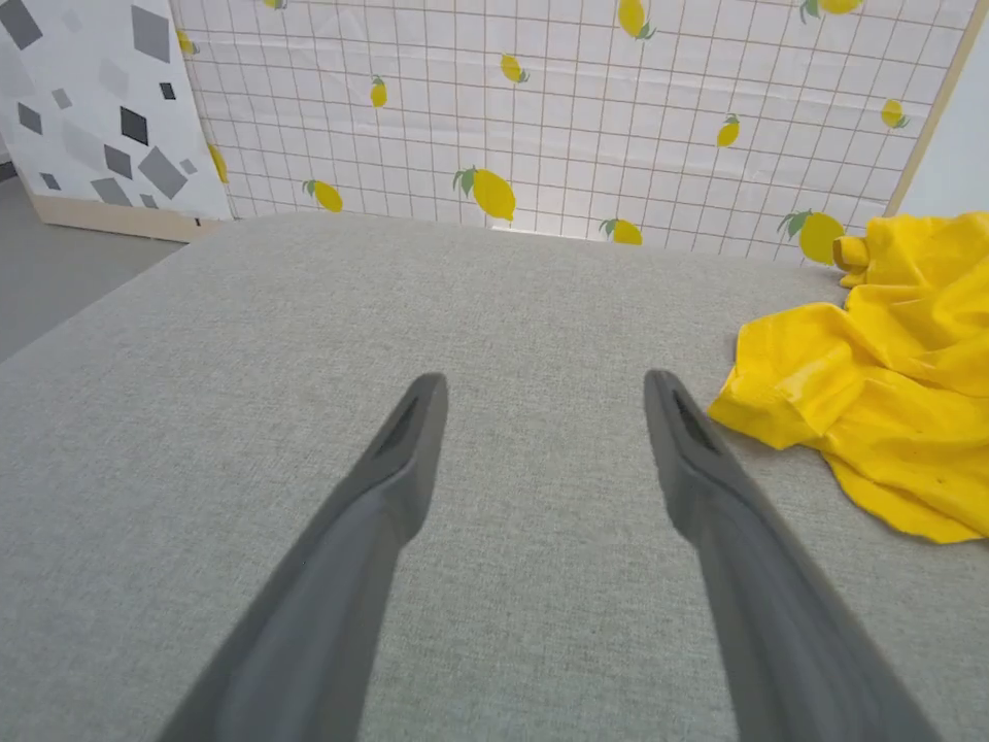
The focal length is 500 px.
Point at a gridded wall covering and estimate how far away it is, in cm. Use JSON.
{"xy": [696, 125], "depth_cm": 79.9}
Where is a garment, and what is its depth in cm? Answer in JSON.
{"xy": [985, 400], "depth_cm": 25.0}
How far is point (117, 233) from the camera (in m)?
1.13
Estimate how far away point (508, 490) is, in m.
0.21
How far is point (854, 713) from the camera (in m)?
0.05
